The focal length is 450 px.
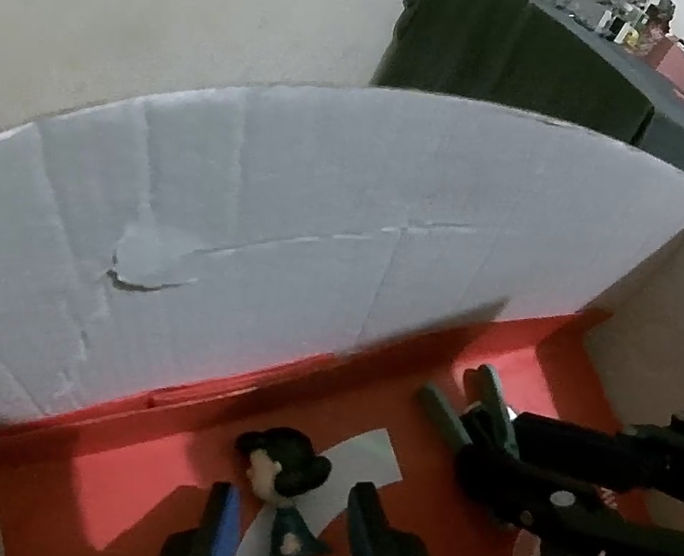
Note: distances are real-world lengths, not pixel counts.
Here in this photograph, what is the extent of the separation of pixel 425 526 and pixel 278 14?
3.599 ft

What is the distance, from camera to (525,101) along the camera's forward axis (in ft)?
2.570

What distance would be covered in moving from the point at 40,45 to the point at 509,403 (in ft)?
3.594

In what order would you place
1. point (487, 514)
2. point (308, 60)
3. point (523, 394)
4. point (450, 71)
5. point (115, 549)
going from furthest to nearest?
1. point (308, 60)
2. point (450, 71)
3. point (523, 394)
4. point (487, 514)
5. point (115, 549)

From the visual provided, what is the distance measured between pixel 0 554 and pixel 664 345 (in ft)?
0.877

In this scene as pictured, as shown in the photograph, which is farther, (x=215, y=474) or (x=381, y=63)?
(x=381, y=63)

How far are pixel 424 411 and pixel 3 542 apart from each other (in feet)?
0.512

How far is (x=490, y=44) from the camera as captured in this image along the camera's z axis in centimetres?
82.8

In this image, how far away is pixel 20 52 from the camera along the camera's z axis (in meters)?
0.736

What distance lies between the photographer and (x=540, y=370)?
7.34 inches

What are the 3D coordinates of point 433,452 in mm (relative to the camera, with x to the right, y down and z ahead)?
(34, 61, 152)

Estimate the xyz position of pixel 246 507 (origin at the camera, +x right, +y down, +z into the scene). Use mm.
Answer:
(-28, 68, 120)

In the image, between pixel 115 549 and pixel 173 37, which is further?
pixel 173 37

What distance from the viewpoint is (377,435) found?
150 mm

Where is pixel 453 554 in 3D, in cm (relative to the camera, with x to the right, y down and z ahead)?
(4.1, 9.2, 13.1)

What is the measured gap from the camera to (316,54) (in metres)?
1.076

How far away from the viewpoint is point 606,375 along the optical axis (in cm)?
19.1

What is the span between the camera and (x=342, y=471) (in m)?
0.139

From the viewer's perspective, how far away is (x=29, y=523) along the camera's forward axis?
3.95 inches

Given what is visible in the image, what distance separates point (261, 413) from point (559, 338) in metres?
0.146

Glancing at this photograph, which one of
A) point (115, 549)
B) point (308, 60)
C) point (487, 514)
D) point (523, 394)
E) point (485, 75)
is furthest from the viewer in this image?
point (308, 60)

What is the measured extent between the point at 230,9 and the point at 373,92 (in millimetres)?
1030

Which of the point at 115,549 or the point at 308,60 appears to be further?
the point at 308,60
